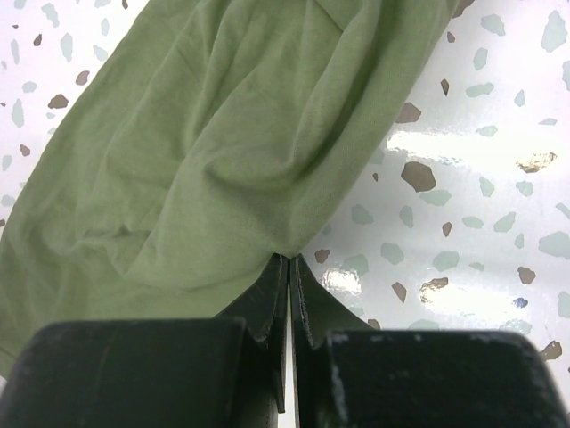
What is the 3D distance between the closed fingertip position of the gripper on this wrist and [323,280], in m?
0.090

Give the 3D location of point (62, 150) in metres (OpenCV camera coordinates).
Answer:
(-0.172, -0.052, 0.259)

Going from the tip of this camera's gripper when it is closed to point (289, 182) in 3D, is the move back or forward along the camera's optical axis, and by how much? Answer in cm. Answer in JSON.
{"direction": "forward", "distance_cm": 3.2}

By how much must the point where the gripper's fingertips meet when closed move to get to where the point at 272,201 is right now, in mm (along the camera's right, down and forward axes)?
(-9, -27, 30)

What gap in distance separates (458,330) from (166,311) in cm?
24.3

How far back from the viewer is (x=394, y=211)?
8.50 inches

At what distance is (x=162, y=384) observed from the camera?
3.0 cm

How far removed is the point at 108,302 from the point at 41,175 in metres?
0.110

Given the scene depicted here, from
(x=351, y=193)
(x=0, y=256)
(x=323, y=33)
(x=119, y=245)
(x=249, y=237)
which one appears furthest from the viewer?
(x=0, y=256)

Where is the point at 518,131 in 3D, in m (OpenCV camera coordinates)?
(0.126, -0.049, 0.193)

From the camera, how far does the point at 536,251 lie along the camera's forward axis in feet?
0.655

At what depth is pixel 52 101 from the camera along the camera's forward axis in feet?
0.874

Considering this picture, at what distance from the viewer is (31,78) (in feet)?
0.880

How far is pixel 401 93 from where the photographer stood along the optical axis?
0.173 m

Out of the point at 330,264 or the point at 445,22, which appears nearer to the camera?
the point at 445,22

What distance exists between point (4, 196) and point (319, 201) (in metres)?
0.285

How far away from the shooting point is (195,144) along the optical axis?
0.201m

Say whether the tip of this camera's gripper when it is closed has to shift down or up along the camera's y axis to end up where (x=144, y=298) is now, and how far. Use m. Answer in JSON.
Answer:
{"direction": "down", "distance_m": 0.038}

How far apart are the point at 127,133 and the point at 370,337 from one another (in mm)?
238

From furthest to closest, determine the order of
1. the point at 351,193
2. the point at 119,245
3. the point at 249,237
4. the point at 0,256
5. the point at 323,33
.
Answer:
the point at 0,256, the point at 119,245, the point at 351,193, the point at 323,33, the point at 249,237

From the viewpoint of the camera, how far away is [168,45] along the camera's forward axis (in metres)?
0.228

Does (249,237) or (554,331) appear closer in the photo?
(249,237)

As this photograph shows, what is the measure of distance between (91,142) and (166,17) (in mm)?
102

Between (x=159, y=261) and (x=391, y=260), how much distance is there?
0.143m

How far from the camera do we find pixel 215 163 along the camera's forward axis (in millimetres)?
181

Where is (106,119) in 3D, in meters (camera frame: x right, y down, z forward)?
(-0.132, -0.071, 0.247)

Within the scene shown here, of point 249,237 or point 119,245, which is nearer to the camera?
point 249,237
